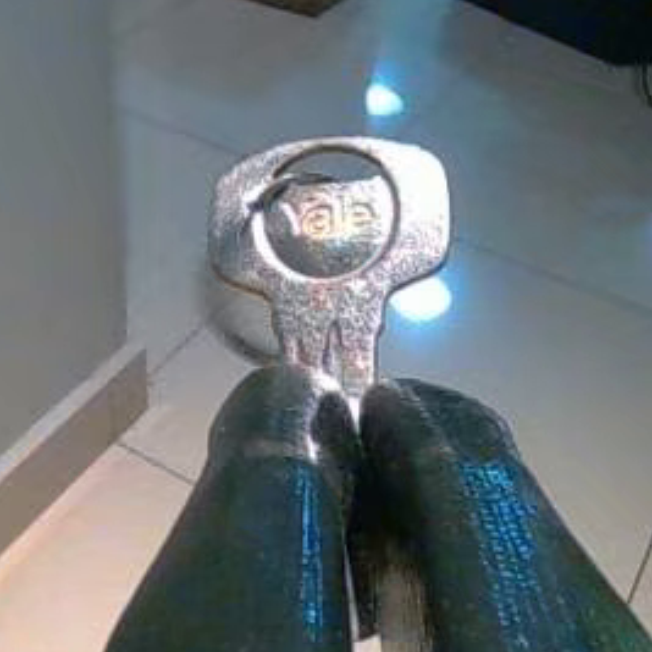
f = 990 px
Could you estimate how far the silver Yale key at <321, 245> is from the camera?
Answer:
12.0 centimeters
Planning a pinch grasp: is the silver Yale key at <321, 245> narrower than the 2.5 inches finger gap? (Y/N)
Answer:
Y
